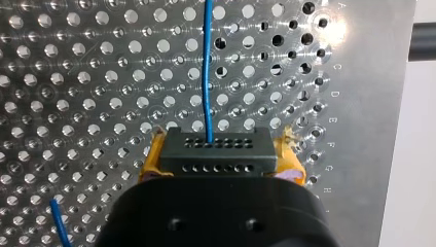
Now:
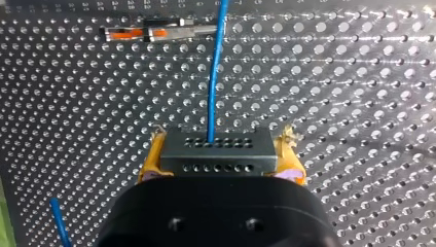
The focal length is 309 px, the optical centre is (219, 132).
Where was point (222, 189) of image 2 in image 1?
on the gripper
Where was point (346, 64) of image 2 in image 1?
[10, 70]
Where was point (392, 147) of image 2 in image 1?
[98, 166]
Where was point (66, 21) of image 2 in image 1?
out of view
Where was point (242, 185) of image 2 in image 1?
on the gripper
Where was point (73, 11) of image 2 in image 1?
out of view
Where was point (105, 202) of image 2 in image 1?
out of view
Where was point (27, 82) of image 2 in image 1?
out of view
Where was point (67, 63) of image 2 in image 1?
out of view
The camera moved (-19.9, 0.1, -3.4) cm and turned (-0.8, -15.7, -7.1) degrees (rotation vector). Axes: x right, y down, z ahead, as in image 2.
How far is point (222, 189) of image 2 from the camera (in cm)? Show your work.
In image 1: it moves with the camera, so can't triangulate
Estimated depth ≈ 8.4 cm
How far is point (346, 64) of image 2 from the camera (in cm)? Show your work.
In image 1: (10, 70)
Lens distortion: small
Corrected for the turn = (10, 70) rotated by (0.8, 15.7, 7.1) degrees = (124, 56)
Parallax in x = 124 − 346 = -222 px
Pixels from centre = 124 − 219 = -95 px
Depth = (focal length × move right − pixels from centre × move ahead) / parallax = (309 × (-19.9) − (-95) × (-3.4)) / (-222) = (-6149.1 − 323) / (-222) = -6472.1 / (-222) = 29.2 cm
